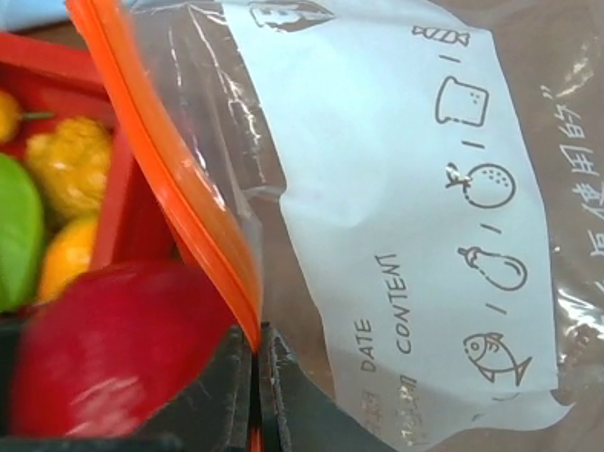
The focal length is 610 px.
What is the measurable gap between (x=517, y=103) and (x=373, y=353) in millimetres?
125

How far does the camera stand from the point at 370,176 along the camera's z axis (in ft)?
0.674

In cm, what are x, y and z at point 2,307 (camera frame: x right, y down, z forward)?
(-15.9, 4.3, 30.8)

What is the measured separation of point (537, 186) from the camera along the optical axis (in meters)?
0.232

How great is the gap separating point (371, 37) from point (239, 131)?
60 mm

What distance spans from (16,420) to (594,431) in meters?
0.221

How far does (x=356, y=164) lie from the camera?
205 millimetres

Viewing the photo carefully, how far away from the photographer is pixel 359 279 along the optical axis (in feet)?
0.650

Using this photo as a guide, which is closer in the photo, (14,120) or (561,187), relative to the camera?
(561,187)

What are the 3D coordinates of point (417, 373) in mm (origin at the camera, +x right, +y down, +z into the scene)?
(39, 50, 203)

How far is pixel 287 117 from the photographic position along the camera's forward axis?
0.205 metres

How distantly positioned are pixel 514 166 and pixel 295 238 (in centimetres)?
9.0

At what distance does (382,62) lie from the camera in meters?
0.219

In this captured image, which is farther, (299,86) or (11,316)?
(11,316)

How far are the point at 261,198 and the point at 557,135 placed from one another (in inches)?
5.28

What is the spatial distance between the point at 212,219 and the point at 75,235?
0.208 m

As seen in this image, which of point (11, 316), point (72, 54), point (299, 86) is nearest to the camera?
point (299, 86)

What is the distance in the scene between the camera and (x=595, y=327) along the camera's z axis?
243 mm

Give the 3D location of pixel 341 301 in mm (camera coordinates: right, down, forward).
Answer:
(12, 24, 195)

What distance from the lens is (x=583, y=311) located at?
0.242 m

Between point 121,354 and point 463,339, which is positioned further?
point 463,339

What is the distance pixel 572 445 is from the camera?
24.7cm

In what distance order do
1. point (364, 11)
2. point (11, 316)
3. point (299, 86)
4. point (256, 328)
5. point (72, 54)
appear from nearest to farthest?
point (256, 328) < point (299, 86) < point (364, 11) < point (72, 54) < point (11, 316)
